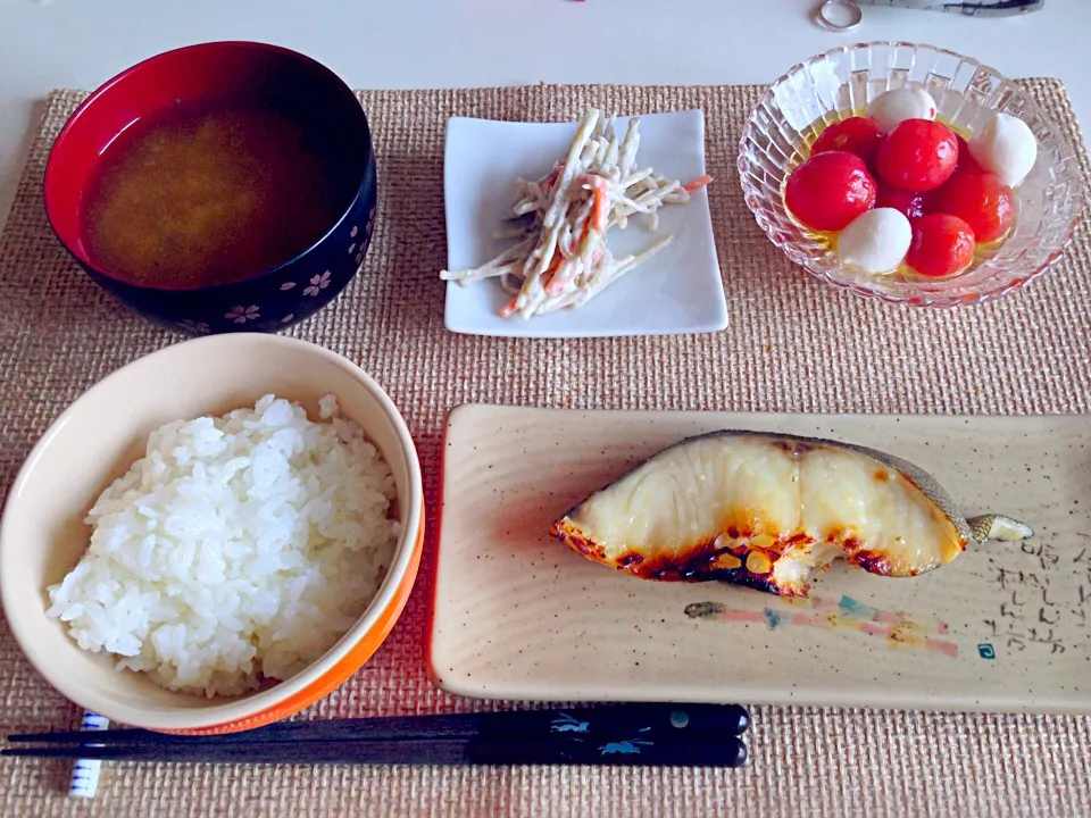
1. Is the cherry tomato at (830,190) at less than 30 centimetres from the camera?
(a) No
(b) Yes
(a)
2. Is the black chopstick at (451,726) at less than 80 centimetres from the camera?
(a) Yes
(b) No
(a)
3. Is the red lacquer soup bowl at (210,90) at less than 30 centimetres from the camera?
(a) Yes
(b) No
(b)
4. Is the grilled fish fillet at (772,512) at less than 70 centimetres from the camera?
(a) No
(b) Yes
(b)
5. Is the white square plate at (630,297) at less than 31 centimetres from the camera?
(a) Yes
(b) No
(b)
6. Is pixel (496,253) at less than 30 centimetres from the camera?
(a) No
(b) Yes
(a)
